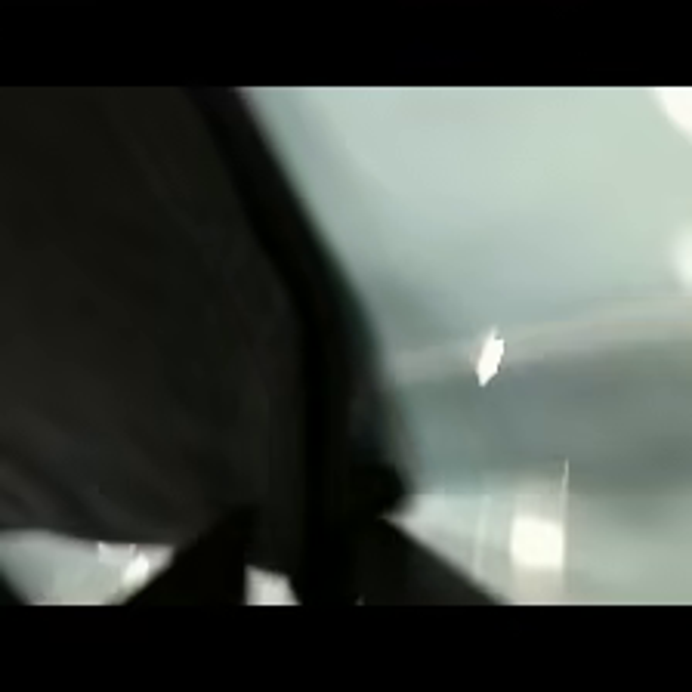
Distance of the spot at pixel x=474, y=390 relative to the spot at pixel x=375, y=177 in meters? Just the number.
0.051
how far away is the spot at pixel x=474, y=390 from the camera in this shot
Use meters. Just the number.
0.150
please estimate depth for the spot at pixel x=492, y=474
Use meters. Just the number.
0.165
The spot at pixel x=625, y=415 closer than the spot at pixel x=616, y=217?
No
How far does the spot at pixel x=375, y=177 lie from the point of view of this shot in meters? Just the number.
0.126
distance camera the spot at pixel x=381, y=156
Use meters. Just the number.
0.123
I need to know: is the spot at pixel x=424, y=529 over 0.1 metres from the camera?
Yes
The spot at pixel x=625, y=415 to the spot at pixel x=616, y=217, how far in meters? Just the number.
0.042
